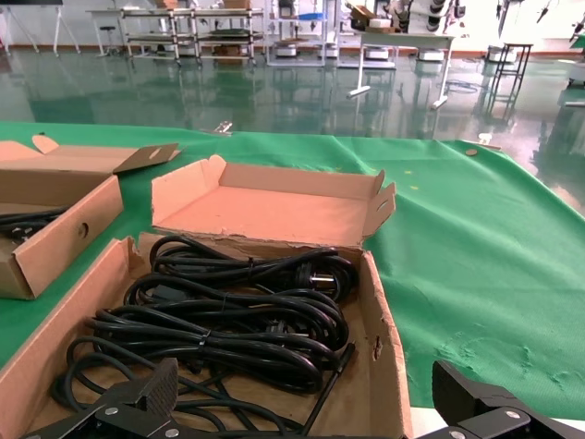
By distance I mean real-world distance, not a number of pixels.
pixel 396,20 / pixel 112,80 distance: 3.07 metres
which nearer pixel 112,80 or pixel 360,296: Pixel 360,296
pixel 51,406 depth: 0.25 metres
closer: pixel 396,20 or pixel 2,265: Pixel 2,265
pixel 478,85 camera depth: 3.55 metres
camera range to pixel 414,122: 2.77 metres
